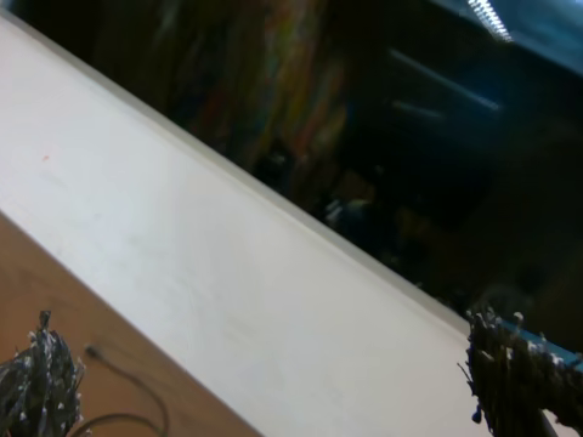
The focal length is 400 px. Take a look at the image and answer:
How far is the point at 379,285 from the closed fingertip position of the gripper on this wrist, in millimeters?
605

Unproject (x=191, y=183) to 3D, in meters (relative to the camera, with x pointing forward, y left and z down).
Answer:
(0.730, 0.189, -0.065)

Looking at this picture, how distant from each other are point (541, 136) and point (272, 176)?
0.456m

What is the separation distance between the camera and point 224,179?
71.9 cm

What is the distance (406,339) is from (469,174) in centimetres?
30.1

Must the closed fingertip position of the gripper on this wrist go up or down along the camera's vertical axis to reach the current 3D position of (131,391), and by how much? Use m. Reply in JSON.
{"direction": "down", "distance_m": 0.244}

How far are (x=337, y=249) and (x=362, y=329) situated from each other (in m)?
0.142

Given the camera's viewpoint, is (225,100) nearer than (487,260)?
No

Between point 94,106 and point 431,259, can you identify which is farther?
point 94,106

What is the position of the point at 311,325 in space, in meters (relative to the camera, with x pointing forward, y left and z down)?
(0.697, -0.034, 0.188)

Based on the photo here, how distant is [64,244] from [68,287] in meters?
0.100

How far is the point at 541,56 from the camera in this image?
67.7 cm

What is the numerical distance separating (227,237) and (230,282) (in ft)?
0.272

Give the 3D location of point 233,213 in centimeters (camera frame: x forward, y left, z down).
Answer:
(71.7, 10.7, -1.0)

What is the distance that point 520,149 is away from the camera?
0.682 meters

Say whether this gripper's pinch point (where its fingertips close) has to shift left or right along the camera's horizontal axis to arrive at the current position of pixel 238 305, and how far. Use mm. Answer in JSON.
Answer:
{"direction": "left", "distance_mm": 90}

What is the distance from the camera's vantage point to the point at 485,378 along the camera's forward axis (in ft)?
0.278

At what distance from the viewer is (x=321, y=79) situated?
2.440 ft

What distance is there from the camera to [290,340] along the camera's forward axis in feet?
2.309

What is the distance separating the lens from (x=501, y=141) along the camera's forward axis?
0.689 metres

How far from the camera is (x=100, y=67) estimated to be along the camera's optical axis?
78.8 centimetres

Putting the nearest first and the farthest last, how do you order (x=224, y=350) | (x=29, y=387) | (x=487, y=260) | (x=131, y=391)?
(x=29, y=387) < (x=131, y=391) < (x=487, y=260) < (x=224, y=350)

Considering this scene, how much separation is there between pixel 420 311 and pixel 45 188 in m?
0.773

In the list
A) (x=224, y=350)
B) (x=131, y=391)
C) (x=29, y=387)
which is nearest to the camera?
(x=29, y=387)

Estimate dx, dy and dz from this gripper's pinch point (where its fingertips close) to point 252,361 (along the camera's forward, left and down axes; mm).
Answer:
(624, 66, 227)

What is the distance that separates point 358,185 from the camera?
735 mm

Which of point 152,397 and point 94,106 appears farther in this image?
point 94,106
